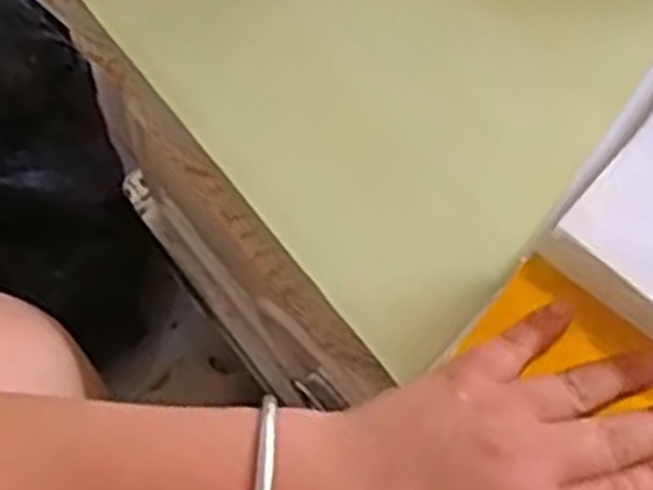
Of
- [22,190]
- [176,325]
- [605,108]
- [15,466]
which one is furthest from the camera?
[176,325]

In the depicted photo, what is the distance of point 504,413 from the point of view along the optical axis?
365 mm

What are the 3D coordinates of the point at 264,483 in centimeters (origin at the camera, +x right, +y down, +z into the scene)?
(-2.1, 8.1, 34.1)

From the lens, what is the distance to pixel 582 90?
47.8cm

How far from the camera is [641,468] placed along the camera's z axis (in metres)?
0.373

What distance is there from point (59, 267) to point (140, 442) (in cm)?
48.6

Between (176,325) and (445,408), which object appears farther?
(176,325)

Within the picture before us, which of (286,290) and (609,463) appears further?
(286,290)

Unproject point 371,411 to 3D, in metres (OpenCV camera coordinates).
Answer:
(0.017, 0.062, 0.367)

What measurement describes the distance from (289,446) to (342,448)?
0.063ft

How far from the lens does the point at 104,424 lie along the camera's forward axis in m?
0.349

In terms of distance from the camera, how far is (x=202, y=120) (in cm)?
45.9

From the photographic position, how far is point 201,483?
34.1 cm

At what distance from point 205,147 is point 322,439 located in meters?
0.162

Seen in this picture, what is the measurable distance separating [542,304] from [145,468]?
176 millimetres

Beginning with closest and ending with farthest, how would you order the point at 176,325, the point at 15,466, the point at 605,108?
the point at 15,466 < the point at 605,108 < the point at 176,325

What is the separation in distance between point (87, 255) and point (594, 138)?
483 millimetres

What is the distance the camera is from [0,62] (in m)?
0.796

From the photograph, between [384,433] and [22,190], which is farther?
[22,190]

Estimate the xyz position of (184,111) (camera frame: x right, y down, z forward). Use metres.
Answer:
(-0.067, -0.063, 0.458)

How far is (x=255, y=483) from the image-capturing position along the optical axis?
1.121 feet

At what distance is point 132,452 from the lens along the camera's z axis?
0.341 metres
